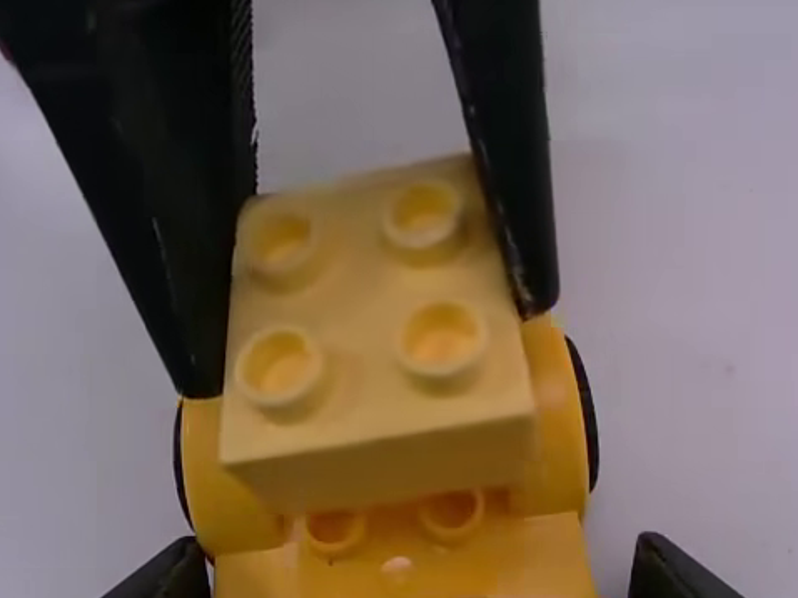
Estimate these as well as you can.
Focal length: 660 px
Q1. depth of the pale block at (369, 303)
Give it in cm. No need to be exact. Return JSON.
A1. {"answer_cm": 8}

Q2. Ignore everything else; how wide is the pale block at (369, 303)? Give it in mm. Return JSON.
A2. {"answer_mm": 32}

